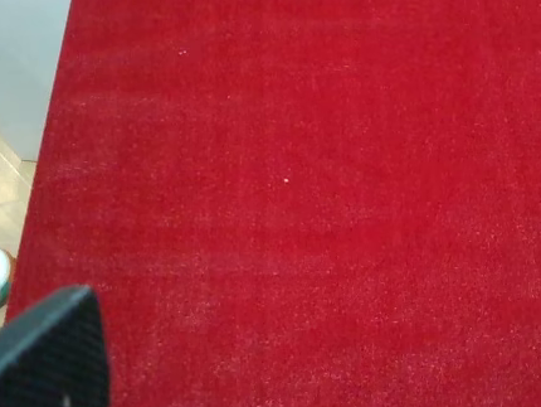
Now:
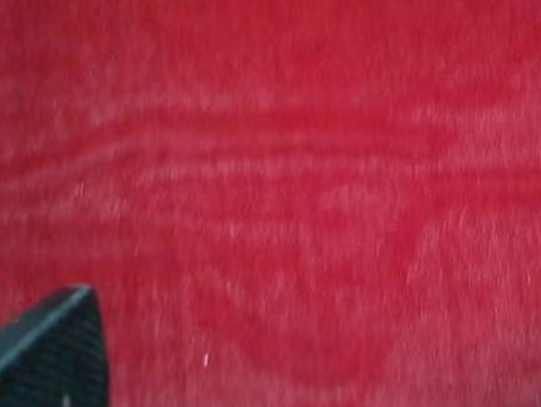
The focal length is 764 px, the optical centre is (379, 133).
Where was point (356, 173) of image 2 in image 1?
[425, 48]
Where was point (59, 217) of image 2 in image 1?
[164, 74]
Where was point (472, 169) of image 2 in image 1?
[529, 46]
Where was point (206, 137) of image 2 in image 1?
[295, 21]
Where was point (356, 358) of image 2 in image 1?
[425, 184]
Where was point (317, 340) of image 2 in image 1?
[389, 170]
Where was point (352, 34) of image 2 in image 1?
out of view
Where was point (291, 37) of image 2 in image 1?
out of view
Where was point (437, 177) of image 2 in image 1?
[498, 51]
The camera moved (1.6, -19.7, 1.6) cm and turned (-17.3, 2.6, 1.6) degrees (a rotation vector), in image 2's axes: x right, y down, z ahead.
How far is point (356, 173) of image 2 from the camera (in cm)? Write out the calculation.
In image 1: (425, 48)
Lens distortion: small
Corrected for the turn = (425, 48) rotated by (17.3, -2.6, -1.6) degrees = (386, -202)
Disparity in y = -202 - 173 = -375 px
Pixels from centre = -202 - 133 = -335 px
Depth = (focal length * move down - pixels from centre * move ahead) / disparity = (764 * (-19.7) - (-335) * 1.6) / (-375) = (-15050.8 - (-536)) / (-375) = -14514.8 / (-375) = 38.7 cm
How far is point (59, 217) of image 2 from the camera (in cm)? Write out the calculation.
In image 1: (164, 74)
Lens distortion: small
Corrected for the turn = (164, 74) rotated by (17.3, -2.6, -1.6) degrees = (104, -167)
Disparity in y = -167 - 217 = -384 px
Pixels from centre = -167 - 133 = -300 px
Depth = (focal length * move down - pixels from centre * move ahead) / disparity = (764 * (-19.7) - (-300) * 1.6) / (-384) = (-15050.8 - (-480)) / (-384) = -14570.8 / (-384) = 37.9 cm
